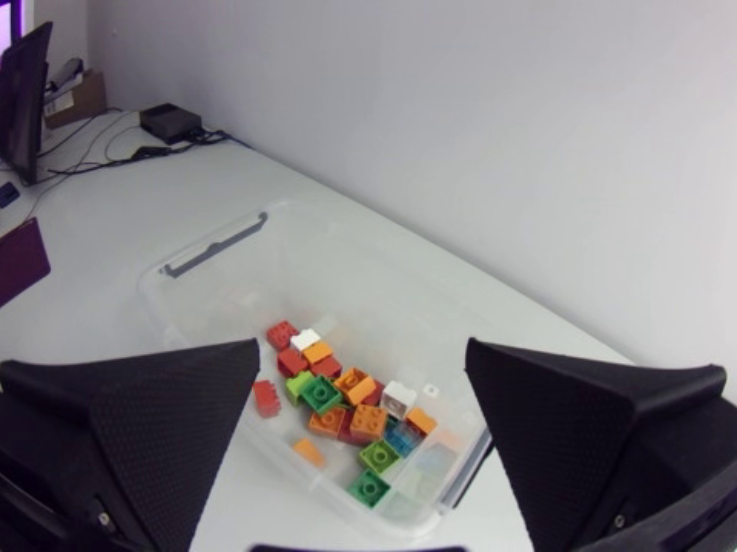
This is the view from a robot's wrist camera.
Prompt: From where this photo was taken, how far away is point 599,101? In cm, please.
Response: Point 599,101 sits about 35.2 cm away.

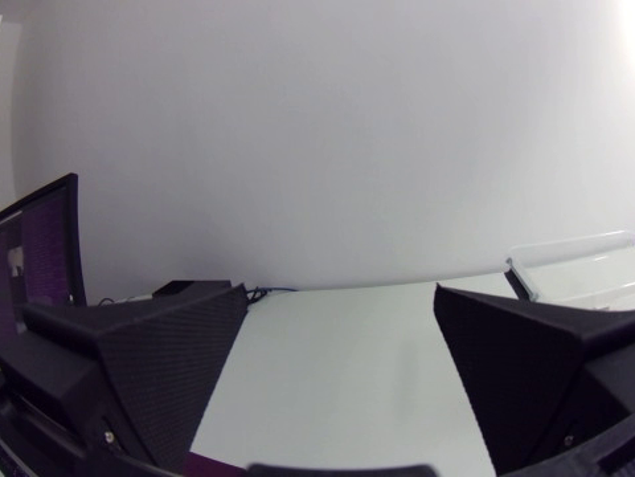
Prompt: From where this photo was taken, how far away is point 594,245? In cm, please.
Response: Point 594,245 sits about 60.5 cm away.

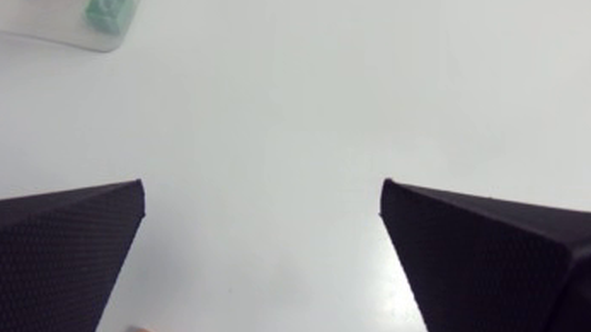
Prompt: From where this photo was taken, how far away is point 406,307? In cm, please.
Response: Point 406,307 sits about 25.6 cm away.

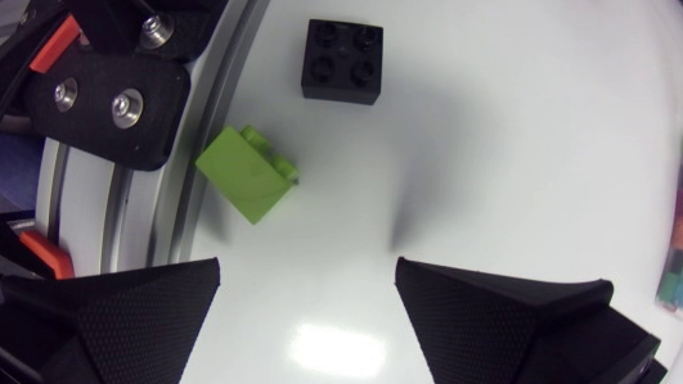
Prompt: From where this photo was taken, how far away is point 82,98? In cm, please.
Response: Point 82,98 sits about 7.6 cm away.

